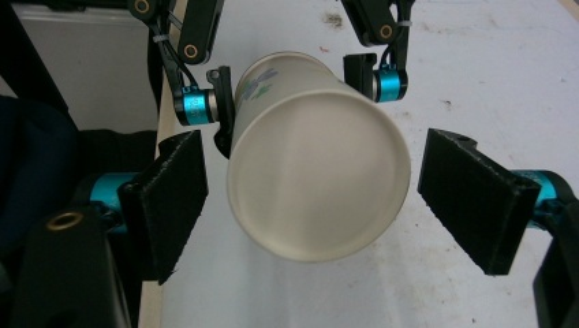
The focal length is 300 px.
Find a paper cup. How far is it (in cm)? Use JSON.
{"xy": [318, 170], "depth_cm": 8.6}
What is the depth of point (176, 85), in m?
0.12
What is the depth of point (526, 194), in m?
0.07
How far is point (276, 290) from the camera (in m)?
0.19
